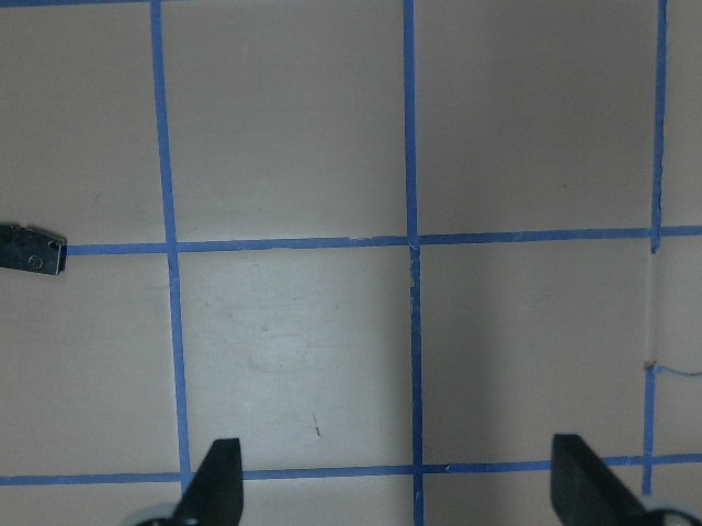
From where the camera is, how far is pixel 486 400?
52.6 cm

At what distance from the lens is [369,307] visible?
515 millimetres

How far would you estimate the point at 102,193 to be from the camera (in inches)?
19.70

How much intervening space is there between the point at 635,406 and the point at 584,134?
0.285 meters

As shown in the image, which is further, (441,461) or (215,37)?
(441,461)

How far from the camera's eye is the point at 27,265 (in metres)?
0.496

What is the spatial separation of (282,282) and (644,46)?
1.386 ft

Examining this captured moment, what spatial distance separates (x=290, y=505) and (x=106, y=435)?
203 millimetres

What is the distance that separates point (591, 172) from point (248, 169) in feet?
1.113

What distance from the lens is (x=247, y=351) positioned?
51.8cm

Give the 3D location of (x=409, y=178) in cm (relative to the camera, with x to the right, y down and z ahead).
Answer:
(5.5, -8.6, 50.3)

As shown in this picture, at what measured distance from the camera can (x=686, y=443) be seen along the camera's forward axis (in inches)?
21.00

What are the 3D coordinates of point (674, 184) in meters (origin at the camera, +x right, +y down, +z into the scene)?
(0.319, -0.080, 0.506)

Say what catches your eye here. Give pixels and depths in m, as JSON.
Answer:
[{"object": "plate", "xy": [27, 250], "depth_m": 0.494}]

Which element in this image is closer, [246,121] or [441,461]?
[246,121]

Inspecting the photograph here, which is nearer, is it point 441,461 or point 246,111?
point 246,111

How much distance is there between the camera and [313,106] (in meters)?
0.495

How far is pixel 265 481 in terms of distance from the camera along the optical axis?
53.2 cm
